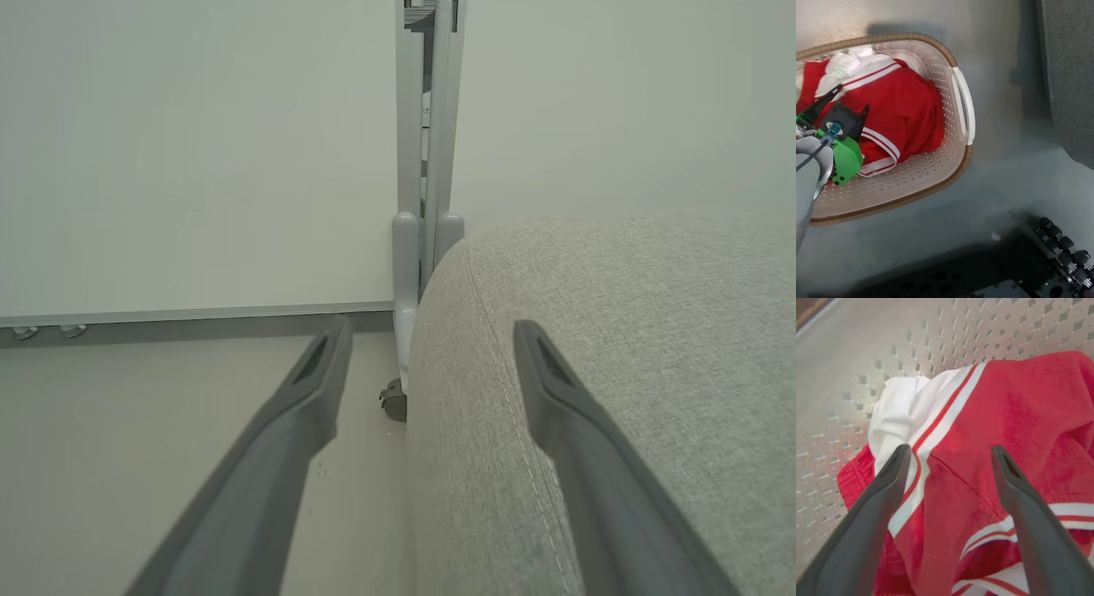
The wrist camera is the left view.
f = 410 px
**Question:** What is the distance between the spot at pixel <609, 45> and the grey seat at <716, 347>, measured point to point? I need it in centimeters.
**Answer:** Around 48.5 cm.

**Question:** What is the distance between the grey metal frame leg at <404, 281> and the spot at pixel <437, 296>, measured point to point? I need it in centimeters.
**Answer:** Around 33.7 cm.

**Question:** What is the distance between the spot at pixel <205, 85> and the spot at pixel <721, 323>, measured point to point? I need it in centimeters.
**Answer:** Around 56.9 cm.

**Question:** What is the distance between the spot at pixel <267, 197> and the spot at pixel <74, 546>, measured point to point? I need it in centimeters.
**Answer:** Around 46.9 cm.

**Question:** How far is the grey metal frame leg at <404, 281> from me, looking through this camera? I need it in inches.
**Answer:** Roughly 25.6 in from the viewpoint.

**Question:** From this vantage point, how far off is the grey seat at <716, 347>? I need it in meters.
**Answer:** It's roughly 0.173 m from the lens.

